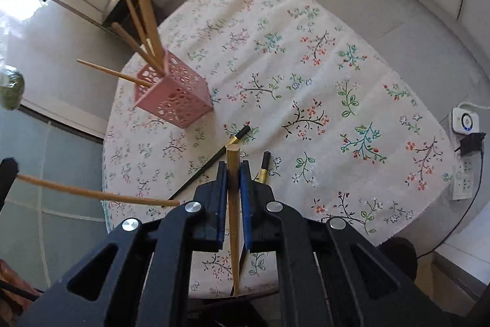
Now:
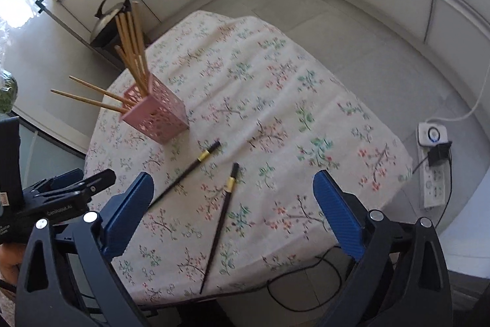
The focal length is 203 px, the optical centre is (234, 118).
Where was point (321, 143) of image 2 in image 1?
[367, 132]
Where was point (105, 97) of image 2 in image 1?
[119, 78]
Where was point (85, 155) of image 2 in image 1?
[102, 140]
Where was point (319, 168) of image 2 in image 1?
[365, 161]
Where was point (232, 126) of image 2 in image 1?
[263, 108]
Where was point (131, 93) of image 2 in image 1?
[145, 74]
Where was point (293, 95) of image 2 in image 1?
[333, 73]
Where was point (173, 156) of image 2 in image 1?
[197, 142]
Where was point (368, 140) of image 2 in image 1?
[416, 131]
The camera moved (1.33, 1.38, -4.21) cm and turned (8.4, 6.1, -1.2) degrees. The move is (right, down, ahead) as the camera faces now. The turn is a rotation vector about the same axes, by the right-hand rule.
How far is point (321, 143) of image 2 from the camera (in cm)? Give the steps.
Same point in image 1: (367, 132)
Lens distortion: too large to triangulate
Estimated depth ≈ 23.5 cm
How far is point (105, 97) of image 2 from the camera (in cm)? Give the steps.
Same point in image 1: (119, 78)
Lens distortion: too large to triangulate
Estimated depth ≈ 59.7 cm
